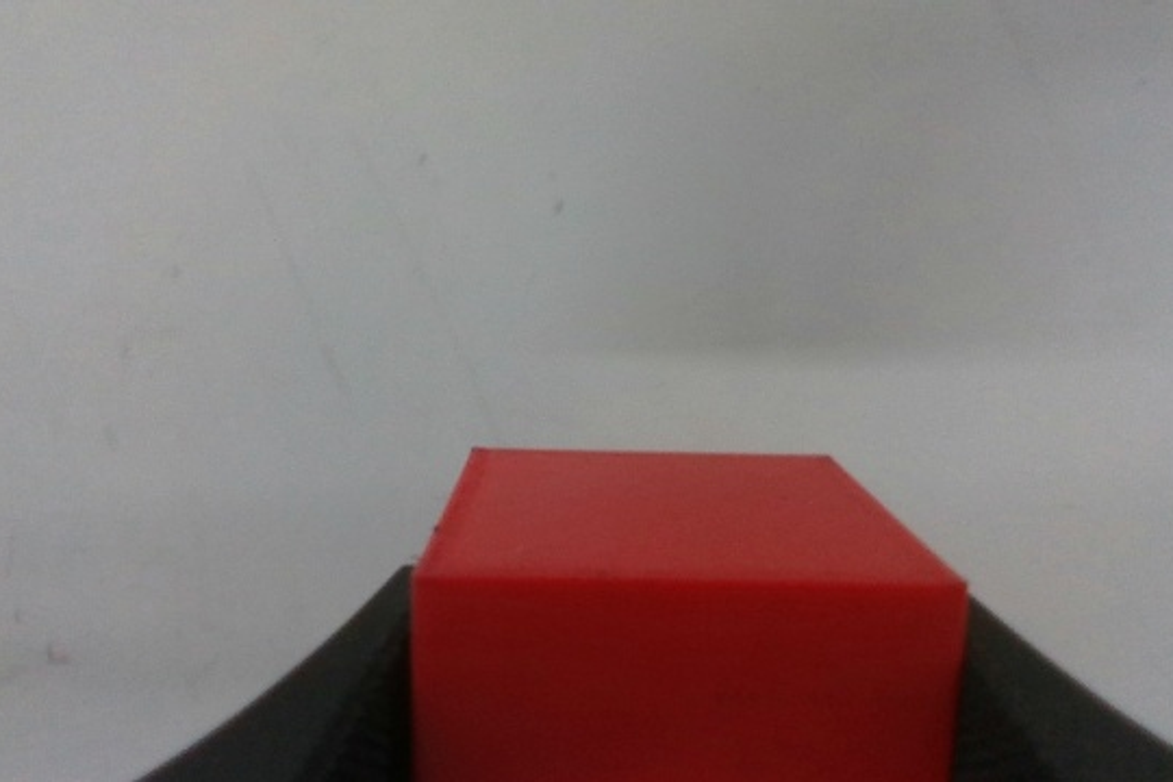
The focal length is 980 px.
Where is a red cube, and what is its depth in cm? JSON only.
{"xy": [687, 617], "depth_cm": 9.7}
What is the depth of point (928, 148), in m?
0.20
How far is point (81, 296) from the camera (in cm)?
21.2
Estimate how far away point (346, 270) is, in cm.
20.8
